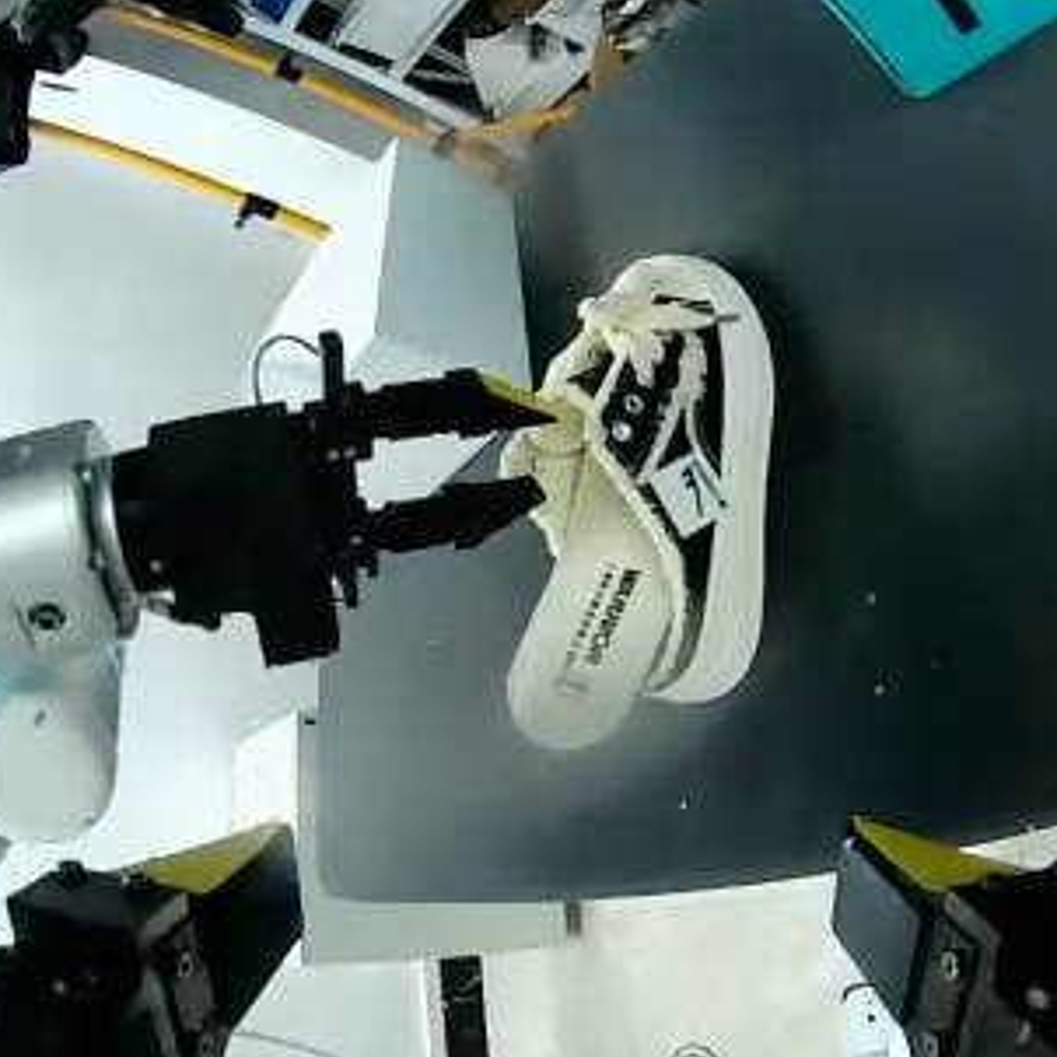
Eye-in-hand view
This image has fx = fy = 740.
Estimate how far from the lens the insole is. Round it. -> 34 cm
Estimate how far from the lens the sneaker seen at 649,463 is. Round it. -> 34 cm
What's the grasp width for the insole? Round it. -> 6 cm
Distance between the insole seen at 593,638 and the sneaker seen at 649,463 please
Round it. -> 8 cm
I'm curious how long the insole is. Round it. -> 11 cm
